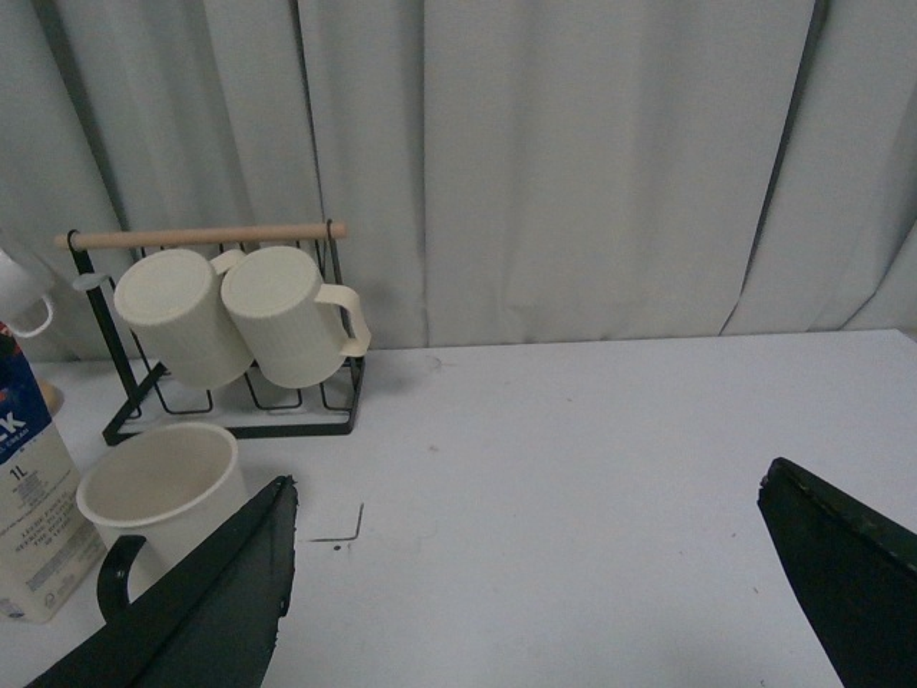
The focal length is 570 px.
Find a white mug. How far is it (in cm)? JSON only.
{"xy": [166, 297], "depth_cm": 42.2}
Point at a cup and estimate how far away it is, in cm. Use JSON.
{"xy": [166, 486], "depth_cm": 40.3}
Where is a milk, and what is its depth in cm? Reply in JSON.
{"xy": [49, 545], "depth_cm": 36.3}
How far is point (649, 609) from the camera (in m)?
0.363
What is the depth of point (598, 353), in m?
0.637
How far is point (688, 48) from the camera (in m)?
0.465
